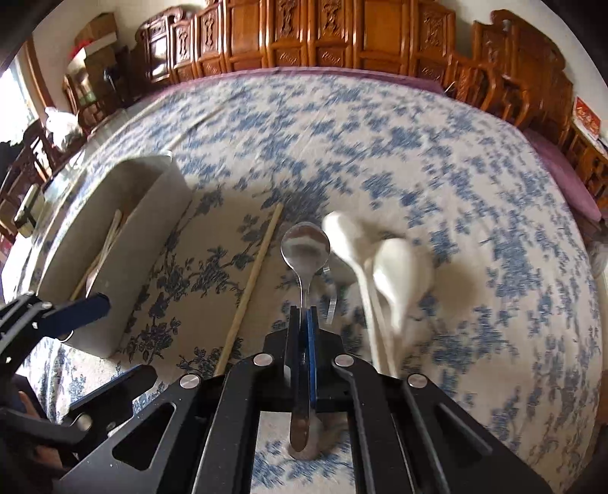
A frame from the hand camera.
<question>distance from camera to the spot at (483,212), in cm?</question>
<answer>Approximately 19.8 cm.</answer>
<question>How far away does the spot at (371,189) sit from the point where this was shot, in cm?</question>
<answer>That's 22.0 cm.</answer>
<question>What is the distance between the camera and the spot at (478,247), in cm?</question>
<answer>Close to 17.6 cm.</answer>
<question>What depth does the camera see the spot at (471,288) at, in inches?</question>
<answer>Its depth is about 6.2 in.</answer>
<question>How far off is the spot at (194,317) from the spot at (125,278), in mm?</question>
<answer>Around 71 mm.</answer>
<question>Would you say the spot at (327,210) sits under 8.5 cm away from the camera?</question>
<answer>no</answer>
